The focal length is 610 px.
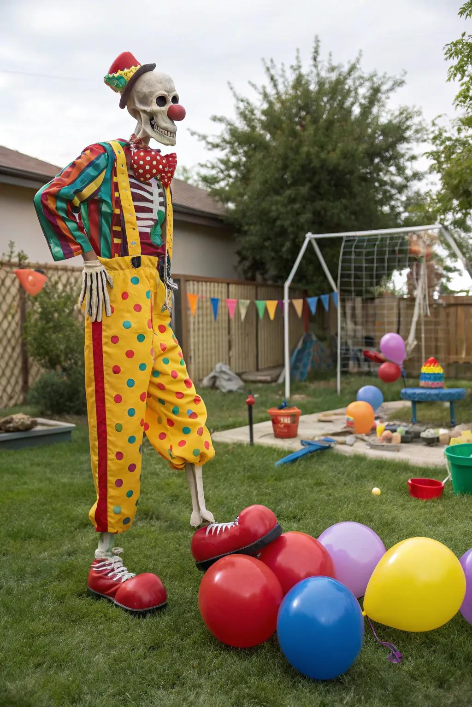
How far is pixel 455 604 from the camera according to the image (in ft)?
6.98

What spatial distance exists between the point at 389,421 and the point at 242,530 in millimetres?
4617

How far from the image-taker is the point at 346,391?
30.5ft

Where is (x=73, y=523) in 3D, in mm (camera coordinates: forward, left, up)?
(3520, 937, -982)

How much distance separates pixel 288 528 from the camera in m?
3.30

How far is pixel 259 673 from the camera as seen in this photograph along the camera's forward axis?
6.69ft

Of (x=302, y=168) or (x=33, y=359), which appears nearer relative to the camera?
(x=33, y=359)

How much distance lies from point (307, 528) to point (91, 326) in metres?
1.64

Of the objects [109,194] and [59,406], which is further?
[59,406]

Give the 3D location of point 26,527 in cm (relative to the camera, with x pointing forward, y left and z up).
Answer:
(343, 118, -98)

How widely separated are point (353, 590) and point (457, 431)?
10.9ft

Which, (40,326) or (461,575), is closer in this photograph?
(461,575)

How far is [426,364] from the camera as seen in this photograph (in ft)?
21.0

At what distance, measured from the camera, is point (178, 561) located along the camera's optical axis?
296 centimetres

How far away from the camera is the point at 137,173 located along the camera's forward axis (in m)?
2.55

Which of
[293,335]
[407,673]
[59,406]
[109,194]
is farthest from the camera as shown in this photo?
[293,335]

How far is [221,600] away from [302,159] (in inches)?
391

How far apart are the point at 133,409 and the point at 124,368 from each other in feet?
0.56

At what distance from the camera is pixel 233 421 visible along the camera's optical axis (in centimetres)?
679

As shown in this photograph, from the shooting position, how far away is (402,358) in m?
7.19

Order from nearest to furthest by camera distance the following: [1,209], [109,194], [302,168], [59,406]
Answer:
1. [109,194]
2. [59,406]
3. [1,209]
4. [302,168]

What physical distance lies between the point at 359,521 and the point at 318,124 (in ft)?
30.7

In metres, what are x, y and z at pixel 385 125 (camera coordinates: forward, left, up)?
(11.80, -2.88, 4.41)
